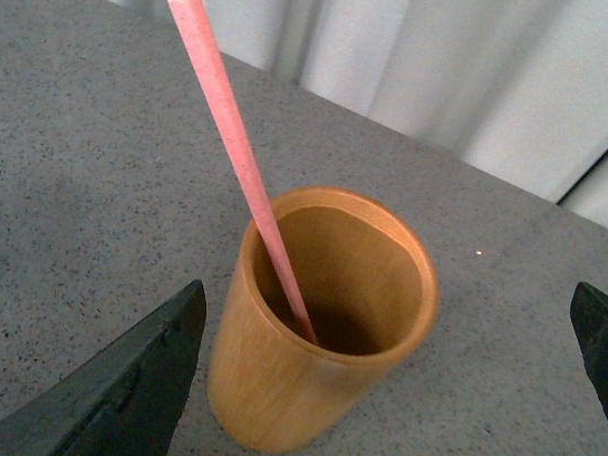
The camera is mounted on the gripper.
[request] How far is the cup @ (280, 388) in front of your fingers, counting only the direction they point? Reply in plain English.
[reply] The approach-axis offset between the TCP and the cup @ (280, 388) is 1.3 inches.
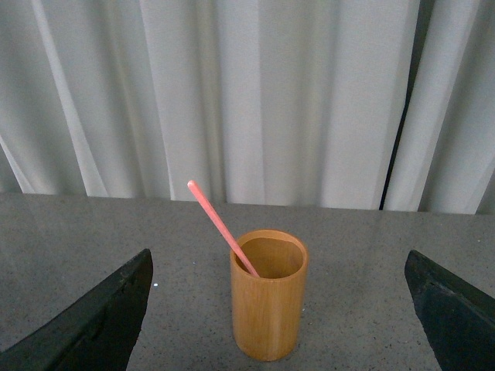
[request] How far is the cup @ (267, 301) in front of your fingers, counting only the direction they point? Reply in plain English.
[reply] The approach-axis offset between the TCP and the cup @ (267, 301) is 5.2 inches.
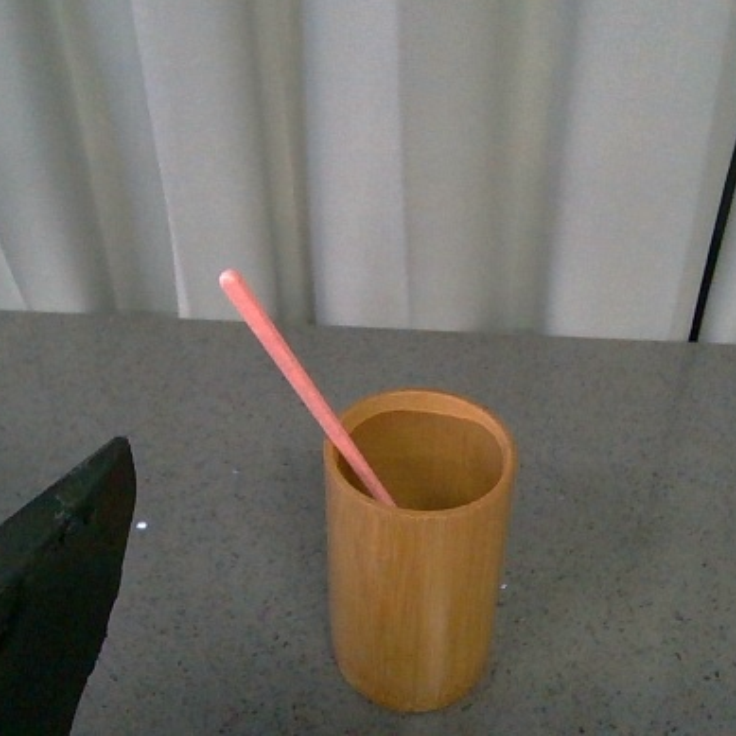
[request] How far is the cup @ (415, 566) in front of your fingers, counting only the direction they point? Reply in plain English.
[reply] The approach-axis offset between the TCP and the cup @ (415, 566) is 5.2 inches.
